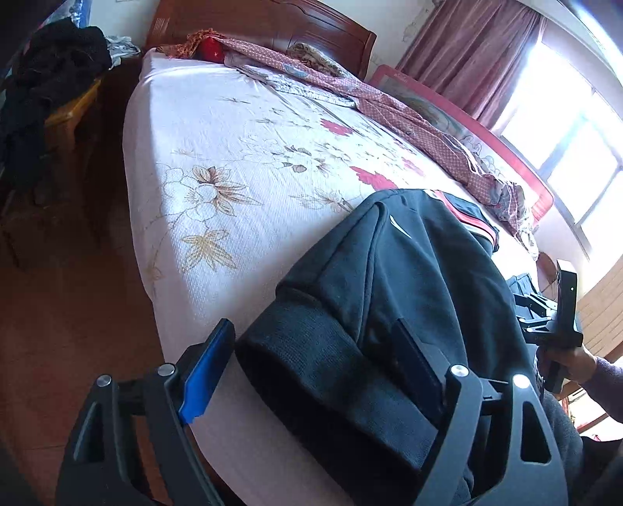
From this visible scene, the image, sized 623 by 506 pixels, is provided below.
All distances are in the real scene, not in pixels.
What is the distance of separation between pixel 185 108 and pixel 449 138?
1082mm

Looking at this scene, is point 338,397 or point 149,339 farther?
point 149,339

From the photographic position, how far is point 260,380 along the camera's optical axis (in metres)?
0.096

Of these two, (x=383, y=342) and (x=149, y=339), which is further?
(x=149, y=339)

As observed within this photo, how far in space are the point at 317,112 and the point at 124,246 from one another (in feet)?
2.257

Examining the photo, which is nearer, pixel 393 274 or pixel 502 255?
pixel 393 274

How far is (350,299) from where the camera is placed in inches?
4.93

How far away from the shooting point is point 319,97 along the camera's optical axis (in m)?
0.713

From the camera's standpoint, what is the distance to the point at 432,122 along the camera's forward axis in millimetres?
1433

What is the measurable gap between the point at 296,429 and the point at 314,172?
250 mm

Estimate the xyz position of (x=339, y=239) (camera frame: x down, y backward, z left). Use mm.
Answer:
(-16, -163, -19)

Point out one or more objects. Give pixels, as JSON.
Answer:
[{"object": "purple sleeve", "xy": [607, 385]}]

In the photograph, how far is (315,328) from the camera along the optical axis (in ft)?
0.352

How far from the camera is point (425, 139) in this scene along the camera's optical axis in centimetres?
85.0

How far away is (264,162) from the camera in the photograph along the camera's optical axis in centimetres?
23.2

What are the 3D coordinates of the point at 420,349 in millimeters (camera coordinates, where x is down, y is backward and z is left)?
(35, -85, -44)

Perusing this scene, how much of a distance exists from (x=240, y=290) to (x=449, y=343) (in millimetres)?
142

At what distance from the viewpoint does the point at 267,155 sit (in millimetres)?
246
